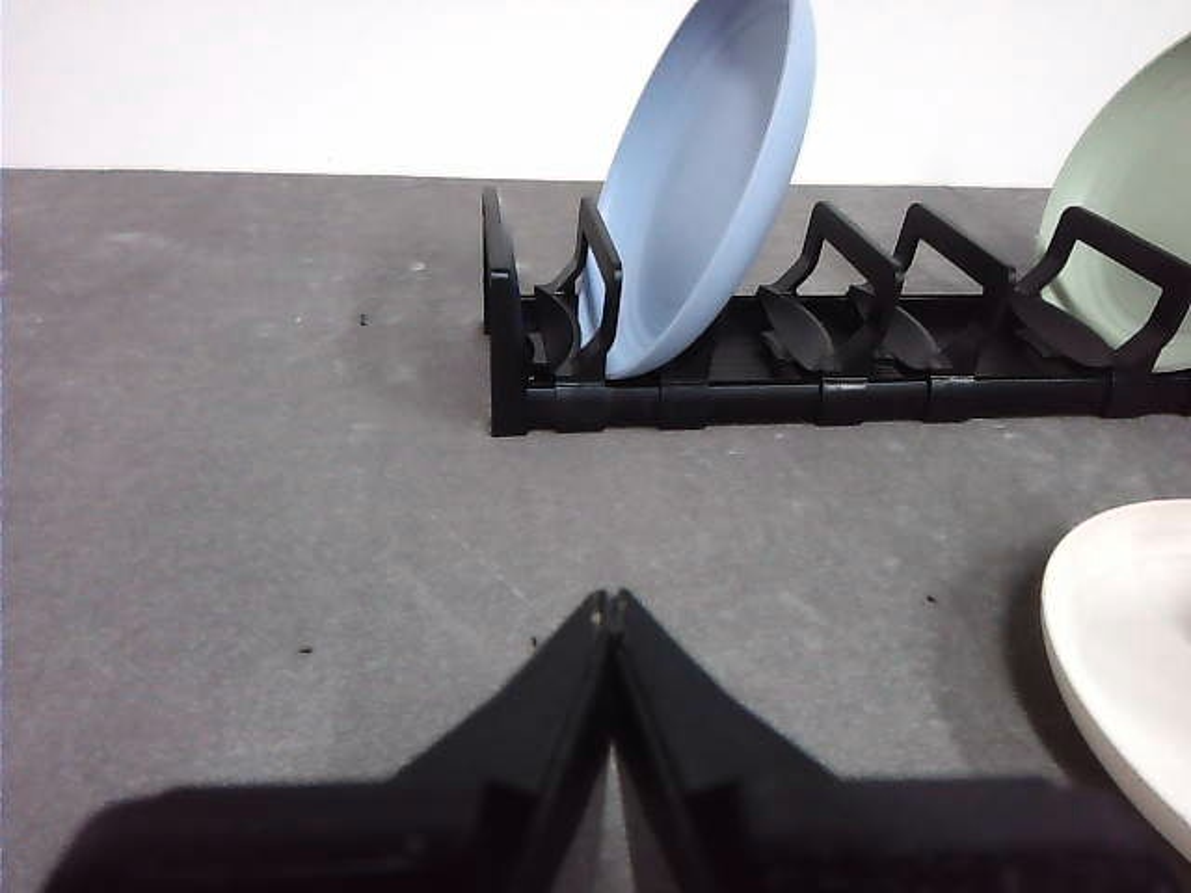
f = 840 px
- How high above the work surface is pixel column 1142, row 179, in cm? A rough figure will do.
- around 9 cm
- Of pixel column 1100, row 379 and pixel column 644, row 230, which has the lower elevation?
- pixel column 1100, row 379
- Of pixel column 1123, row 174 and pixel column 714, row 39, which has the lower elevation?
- pixel column 1123, row 174
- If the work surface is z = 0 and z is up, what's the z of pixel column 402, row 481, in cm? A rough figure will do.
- around 0 cm
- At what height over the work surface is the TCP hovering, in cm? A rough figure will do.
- around 11 cm
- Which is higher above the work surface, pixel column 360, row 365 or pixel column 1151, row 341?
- pixel column 1151, row 341
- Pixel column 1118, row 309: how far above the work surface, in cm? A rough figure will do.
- around 3 cm
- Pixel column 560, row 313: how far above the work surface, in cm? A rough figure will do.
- around 2 cm
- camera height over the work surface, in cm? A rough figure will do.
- around 21 cm
